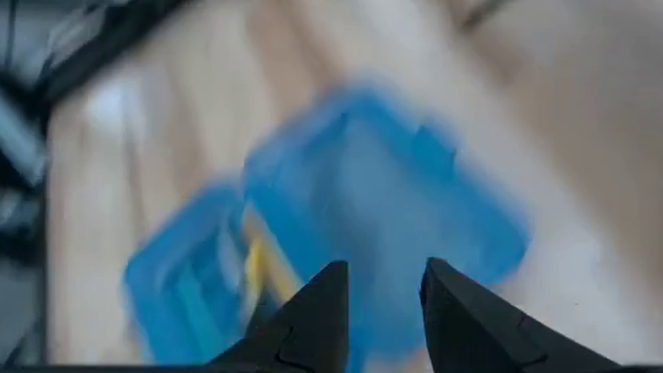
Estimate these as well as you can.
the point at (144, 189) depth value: 47.3cm
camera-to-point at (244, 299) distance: 35.7cm
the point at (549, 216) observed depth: 28.2cm
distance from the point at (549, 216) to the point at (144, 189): 39.6cm
